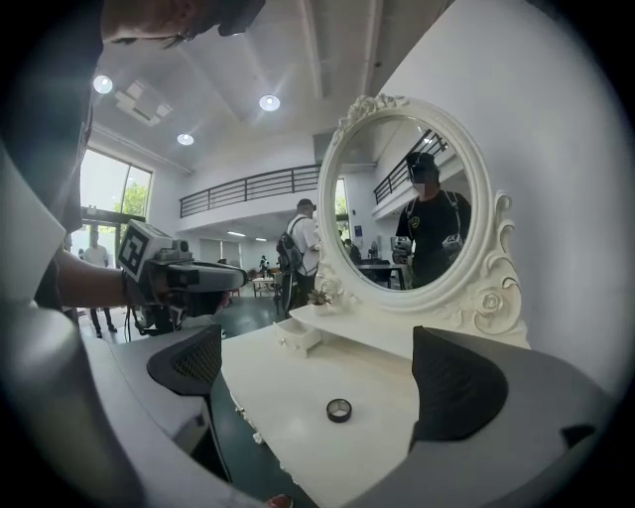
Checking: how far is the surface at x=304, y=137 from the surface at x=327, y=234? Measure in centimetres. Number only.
457.0

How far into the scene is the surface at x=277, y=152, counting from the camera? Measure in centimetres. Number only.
376.6

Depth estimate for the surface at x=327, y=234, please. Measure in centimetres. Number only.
57.2

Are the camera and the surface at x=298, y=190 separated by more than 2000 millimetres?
yes

